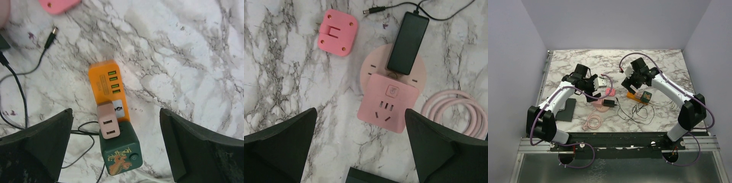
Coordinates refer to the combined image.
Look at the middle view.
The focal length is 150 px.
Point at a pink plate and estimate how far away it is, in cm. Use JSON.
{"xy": [338, 32], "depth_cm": 23.6}
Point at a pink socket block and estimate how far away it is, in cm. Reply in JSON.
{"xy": [389, 103], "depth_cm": 17.5}
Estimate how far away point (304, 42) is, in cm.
26.2
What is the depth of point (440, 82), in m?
0.250
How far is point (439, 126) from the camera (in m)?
0.097
